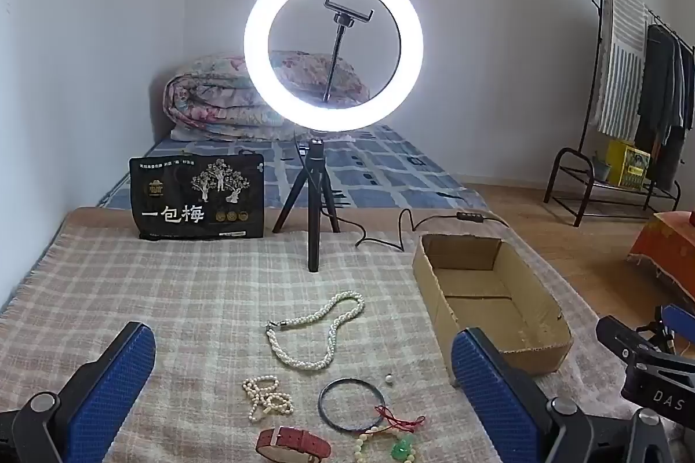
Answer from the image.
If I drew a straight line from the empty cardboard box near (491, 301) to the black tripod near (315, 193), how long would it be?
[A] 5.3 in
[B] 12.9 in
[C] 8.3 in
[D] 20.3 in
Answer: [B] 12.9 in
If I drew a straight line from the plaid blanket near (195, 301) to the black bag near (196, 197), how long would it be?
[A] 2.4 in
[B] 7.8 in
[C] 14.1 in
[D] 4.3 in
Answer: [B] 7.8 in
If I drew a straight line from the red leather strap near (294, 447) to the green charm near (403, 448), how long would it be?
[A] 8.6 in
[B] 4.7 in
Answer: [B] 4.7 in
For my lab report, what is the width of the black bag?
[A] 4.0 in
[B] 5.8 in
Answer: [B] 5.8 in
